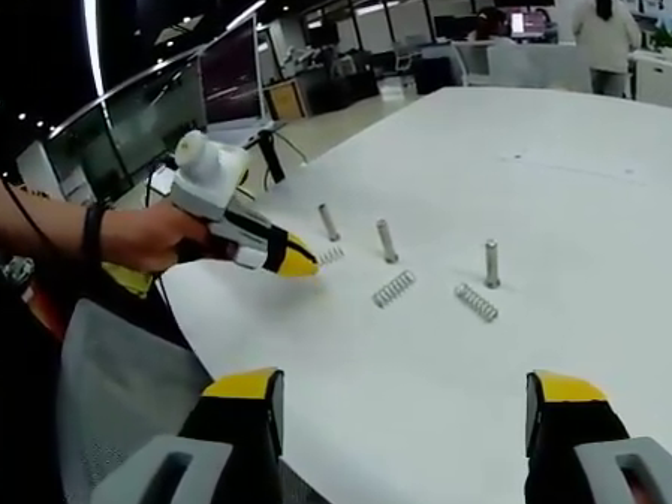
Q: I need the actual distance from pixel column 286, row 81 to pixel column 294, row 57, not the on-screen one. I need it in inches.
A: Around 26.9 inches
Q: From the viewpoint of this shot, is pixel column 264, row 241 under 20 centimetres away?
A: No
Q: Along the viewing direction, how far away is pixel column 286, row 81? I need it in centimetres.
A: Around 466.7 centimetres
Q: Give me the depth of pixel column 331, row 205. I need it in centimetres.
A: Around 56.8 centimetres
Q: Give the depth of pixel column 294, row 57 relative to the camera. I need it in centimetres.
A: Around 488.0 centimetres
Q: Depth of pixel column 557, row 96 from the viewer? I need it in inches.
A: Around 28.7 inches
